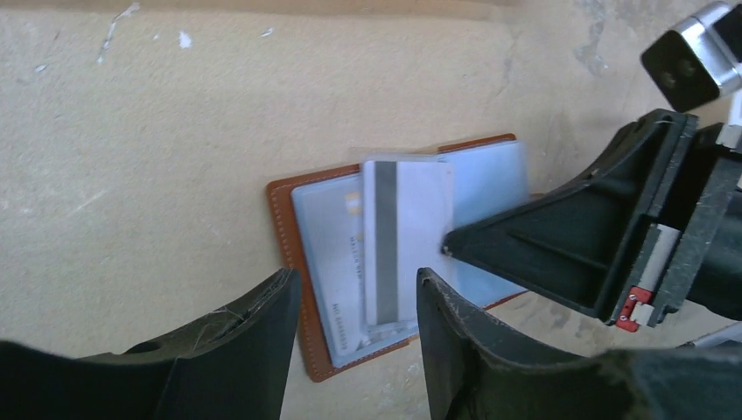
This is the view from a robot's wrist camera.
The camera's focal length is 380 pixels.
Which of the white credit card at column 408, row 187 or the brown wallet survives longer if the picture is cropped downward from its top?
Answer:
the brown wallet
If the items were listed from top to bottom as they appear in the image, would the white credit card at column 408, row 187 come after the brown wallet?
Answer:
no
